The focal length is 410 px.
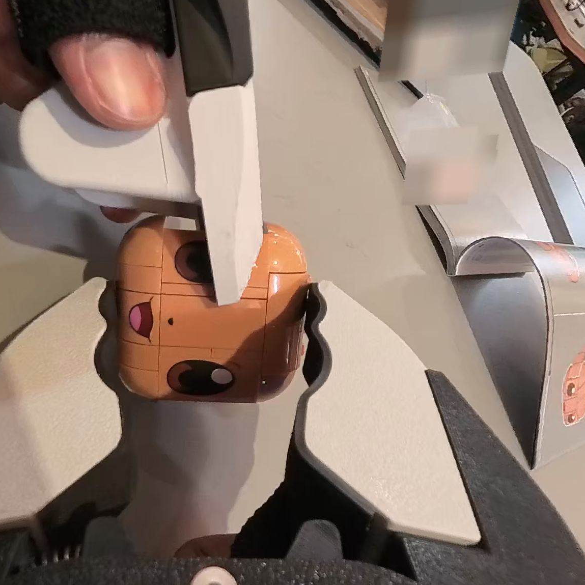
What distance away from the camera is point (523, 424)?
0.298m

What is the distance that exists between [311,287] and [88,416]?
0.073 metres

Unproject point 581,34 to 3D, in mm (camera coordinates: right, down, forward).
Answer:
(1238, -1146, 2177)

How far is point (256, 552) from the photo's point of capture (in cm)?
14.9

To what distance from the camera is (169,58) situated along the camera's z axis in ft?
0.322

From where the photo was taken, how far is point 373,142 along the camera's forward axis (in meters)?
0.339

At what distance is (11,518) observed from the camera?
0.052 meters

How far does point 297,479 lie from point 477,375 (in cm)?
24.4

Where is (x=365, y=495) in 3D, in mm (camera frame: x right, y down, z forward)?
(11, 33, 68)

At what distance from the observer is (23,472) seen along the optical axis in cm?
5.9

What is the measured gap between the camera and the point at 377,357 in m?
0.100

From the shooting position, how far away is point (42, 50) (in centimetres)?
8.5

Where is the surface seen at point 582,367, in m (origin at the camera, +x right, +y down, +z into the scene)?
(0.185, 0.051, 0.314)

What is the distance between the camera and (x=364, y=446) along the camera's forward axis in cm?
7.6
